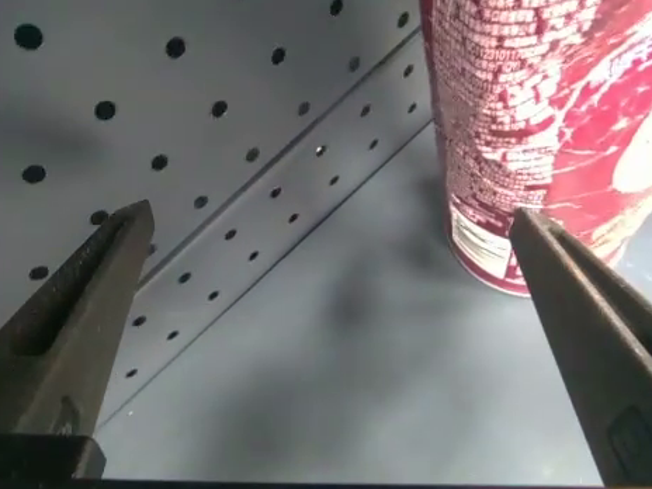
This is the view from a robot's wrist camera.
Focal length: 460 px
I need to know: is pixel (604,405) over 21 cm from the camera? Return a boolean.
False
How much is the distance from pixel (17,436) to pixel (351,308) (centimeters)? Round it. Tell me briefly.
Estimated: 14 cm.
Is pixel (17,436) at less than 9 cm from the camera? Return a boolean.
True
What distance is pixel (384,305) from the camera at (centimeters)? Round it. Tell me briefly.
19 cm or so.
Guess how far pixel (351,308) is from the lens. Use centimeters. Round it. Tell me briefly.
Around 19 cm.
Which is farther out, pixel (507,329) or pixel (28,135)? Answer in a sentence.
That would be pixel (507,329).
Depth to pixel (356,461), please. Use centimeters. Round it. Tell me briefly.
Depth: 17 cm.
